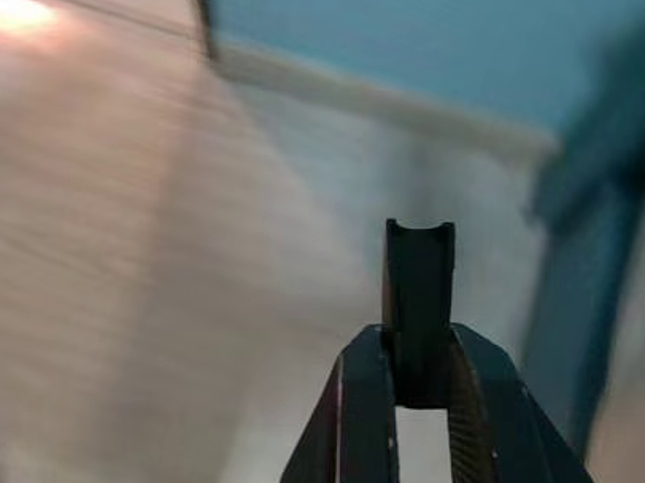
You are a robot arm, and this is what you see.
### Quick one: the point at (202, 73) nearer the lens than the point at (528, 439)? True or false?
False

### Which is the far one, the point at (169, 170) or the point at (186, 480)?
My answer is the point at (169, 170).

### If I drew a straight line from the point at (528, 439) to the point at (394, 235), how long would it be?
Somewhere around 4.5 cm.

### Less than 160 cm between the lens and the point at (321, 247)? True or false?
True

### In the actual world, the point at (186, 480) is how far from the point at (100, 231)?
The distance is about 28.9 cm.

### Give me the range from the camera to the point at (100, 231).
Approximately 73.8 cm.

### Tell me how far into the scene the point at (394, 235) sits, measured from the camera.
11.0 cm or so.

